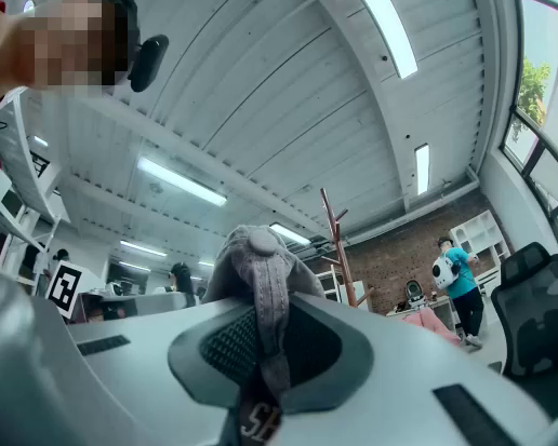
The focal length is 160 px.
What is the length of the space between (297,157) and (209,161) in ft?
3.705

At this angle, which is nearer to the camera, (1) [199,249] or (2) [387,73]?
(2) [387,73]

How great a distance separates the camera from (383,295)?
319.8 centimetres

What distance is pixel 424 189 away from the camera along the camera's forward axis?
2.150 m

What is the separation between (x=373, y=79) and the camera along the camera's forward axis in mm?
989

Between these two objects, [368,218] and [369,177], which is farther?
[368,218]

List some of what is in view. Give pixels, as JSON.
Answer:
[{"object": "cap", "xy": [254, 264]}]

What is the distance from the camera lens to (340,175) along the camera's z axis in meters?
2.325

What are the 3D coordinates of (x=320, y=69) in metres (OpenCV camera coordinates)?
(0.385, -1.378, 1.082)

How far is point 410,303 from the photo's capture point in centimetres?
245.8

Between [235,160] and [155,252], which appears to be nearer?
[235,160]

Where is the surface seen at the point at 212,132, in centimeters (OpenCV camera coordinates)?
(-74.4, -99.7, 156.5)

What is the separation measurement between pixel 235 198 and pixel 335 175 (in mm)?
1637

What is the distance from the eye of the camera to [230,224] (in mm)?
3296

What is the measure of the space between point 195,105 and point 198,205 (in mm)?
1756

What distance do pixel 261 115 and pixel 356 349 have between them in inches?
72.17

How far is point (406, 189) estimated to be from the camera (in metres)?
2.419

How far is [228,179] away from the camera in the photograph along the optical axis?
208.0 centimetres
